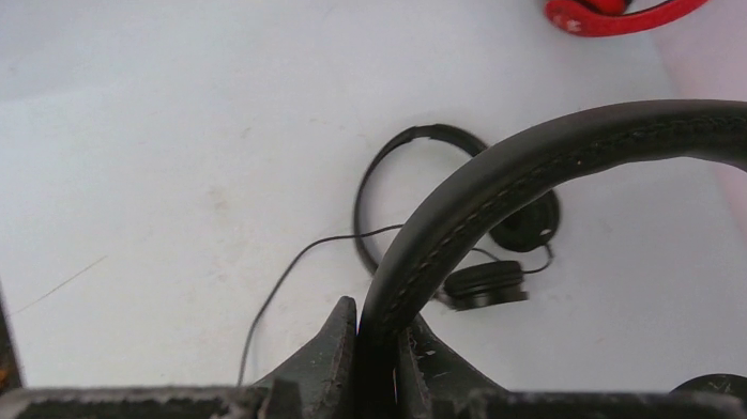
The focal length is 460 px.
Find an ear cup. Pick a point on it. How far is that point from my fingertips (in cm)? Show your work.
Where the fingertips would meet: at (376, 307), depth ≈ 14.9 cm
Ear cup: at (523, 232), depth ≈ 39.7 cm
Forward = object depth − fingertip depth = 39.7 − 14.9 = 24.8 cm
Right of the fingertips ≈ 12.6 cm
Down from the fingertips ≈ -3.5 cm
Total distance = √(forward² + right² + down²) = √(24.8² + 12.6² + (-3.5)²) = 28.0 cm
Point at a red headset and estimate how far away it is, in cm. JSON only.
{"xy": [587, 15], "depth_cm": 46.5}
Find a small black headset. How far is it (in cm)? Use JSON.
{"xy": [486, 283], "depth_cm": 36.5}
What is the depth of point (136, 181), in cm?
37.3
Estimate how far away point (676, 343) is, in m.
0.474
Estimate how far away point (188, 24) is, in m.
0.410
